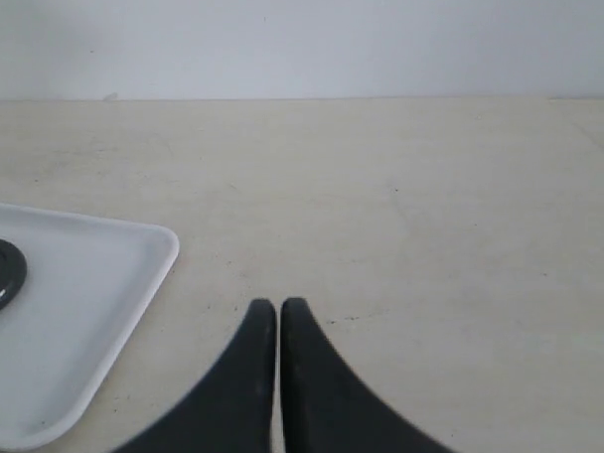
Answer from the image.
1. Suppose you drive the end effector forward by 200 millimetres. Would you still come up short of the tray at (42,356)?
no
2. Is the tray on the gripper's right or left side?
left
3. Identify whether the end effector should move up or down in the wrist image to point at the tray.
down
